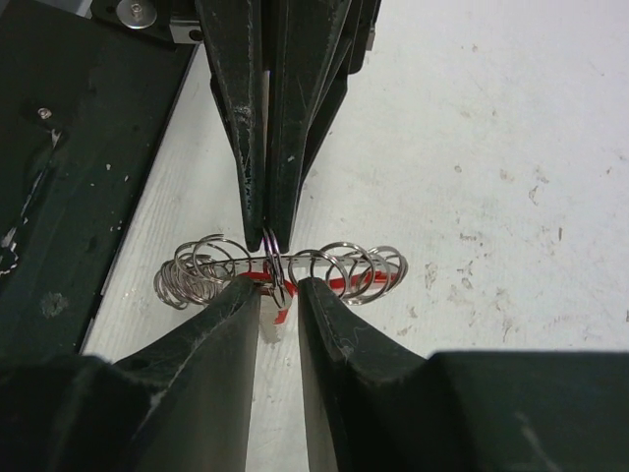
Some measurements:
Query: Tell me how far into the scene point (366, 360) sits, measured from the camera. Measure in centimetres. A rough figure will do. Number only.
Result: 8
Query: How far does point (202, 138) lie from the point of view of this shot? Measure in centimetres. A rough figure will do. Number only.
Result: 32
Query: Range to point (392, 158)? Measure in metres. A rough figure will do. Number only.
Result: 0.36
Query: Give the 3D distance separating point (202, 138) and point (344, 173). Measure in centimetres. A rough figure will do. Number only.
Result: 11
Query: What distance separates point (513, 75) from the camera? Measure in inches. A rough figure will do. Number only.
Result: 17
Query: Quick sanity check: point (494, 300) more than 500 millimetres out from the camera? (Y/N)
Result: N
